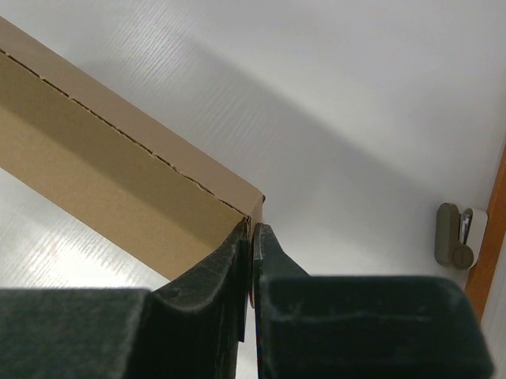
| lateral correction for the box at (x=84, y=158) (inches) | 3.9 left |
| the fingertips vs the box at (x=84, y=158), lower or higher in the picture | lower |
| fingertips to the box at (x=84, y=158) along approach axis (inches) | 2.2 |
